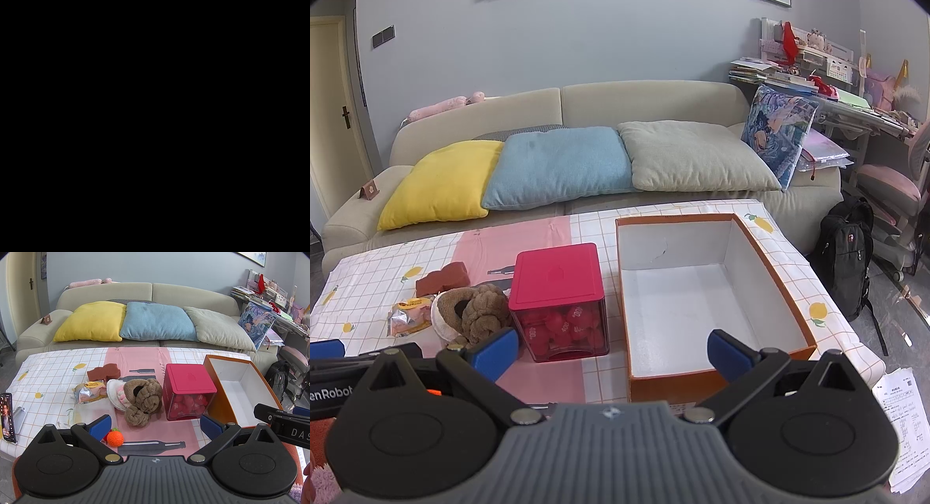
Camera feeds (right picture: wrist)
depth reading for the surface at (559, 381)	38.5 cm
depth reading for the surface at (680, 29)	127.0 cm
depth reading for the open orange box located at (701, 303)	49.4 cm
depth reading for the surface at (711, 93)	134.0 cm
